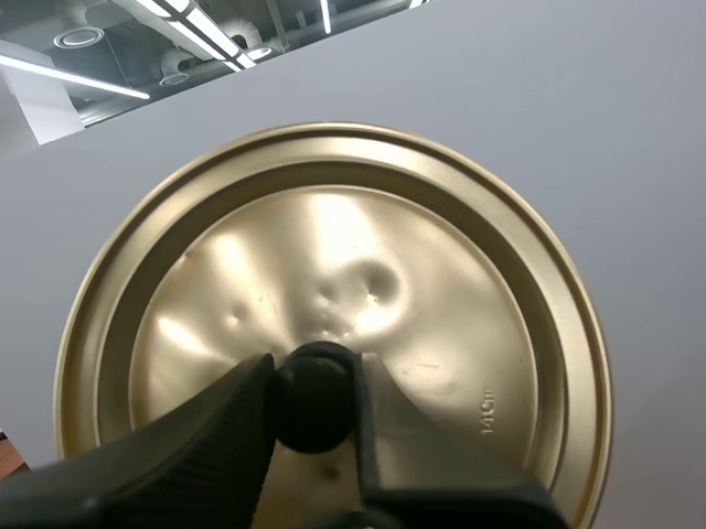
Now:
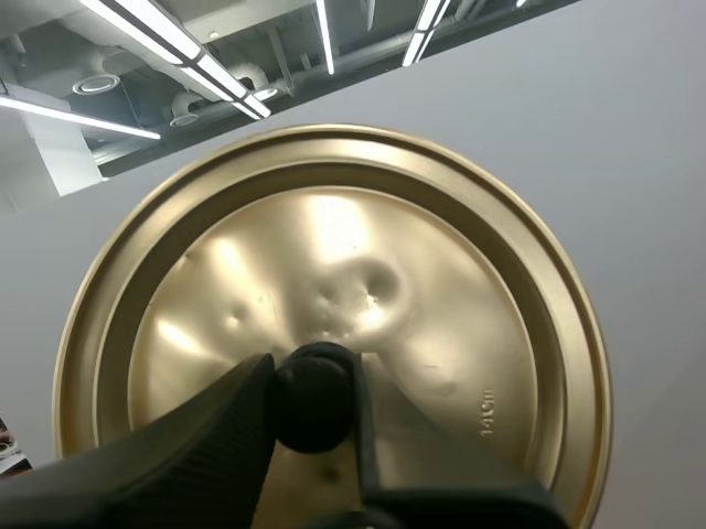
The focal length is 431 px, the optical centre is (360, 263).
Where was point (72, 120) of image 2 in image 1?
[54, 76]
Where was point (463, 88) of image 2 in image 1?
[480, 36]
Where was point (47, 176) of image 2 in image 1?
[32, 138]
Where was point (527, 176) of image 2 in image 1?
[546, 138]
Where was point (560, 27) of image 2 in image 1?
out of view
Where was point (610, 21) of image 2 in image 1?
out of view
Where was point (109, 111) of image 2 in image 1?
[94, 68]
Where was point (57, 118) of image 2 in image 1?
[39, 73]
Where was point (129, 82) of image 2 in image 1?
[115, 36]
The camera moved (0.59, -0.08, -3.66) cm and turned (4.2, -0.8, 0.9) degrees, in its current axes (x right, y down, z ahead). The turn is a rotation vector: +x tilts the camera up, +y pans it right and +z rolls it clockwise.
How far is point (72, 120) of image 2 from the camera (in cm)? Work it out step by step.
In image 1: (54, 76)
Lens distortion: small
Without the rotation = (54, 76) rotated by (-4.2, 0.8, -0.9) degrees = (69, 119)
Shift in x = 69 - 72 = -3 px, too small to triangulate
Depth ≈ 353.7 cm
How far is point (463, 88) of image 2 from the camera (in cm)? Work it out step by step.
In image 1: (480, 36)
Lens distortion: small
Without the rotation = (480, 36) rotated by (-4.2, 0.8, -0.9) degrees = (479, 72)
Shift in x = 479 - 463 = 16 px
Pixels from centre = 479 - 360 = 119 px
Depth = (focal length * move right - pixels from centre * move ahead) / shift = (431 * 0.59 - 119 * (-3.66)) / 16 = (254.29 - (-435.54)) / 16 = 689.83 / 16 = 43.1 cm
